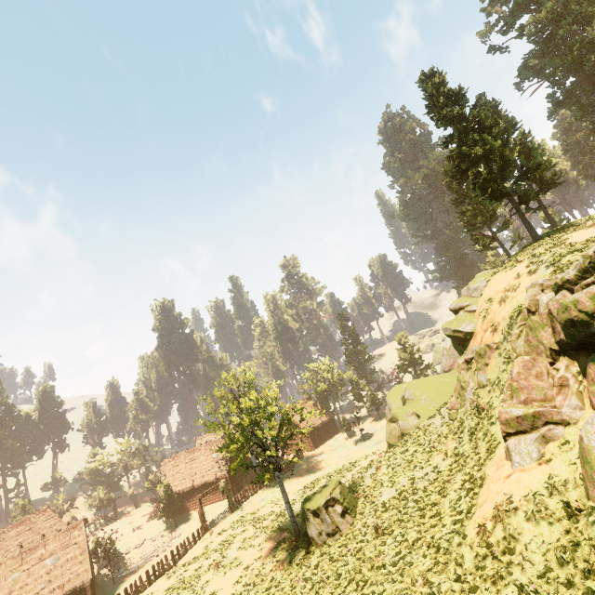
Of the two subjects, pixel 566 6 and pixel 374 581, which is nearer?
pixel 374 581

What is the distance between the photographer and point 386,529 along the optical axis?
15273 mm

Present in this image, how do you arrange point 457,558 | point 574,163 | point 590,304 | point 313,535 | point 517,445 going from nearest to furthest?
point 590,304
point 457,558
point 517,445
point 313,535
point 574,163

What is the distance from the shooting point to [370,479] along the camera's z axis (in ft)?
71.5

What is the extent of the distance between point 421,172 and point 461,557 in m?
68.4

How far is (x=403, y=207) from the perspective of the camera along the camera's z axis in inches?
2778

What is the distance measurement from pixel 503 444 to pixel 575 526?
5.41m

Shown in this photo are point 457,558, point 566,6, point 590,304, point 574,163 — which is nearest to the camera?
point 590,304

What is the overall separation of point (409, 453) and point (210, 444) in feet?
125

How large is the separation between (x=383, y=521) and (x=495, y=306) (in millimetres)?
14014

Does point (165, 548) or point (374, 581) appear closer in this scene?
point (374, 581)

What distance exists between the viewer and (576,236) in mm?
17156

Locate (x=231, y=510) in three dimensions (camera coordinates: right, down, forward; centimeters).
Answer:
(-768, 2465, 3438)

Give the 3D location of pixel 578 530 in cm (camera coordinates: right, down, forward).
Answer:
(748, 620, 791)

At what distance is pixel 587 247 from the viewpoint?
14.9m

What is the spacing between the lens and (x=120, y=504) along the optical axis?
69.2 meters

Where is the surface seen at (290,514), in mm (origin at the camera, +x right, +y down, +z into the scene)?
(-493, 15346, 21031)

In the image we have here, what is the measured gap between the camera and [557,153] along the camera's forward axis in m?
69.8

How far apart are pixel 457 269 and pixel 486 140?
2033 inches

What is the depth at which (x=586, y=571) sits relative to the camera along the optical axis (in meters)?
7.08

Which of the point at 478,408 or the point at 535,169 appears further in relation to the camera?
the point at 535,169

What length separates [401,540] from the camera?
13.6 meters

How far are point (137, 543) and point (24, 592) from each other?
17.4 m
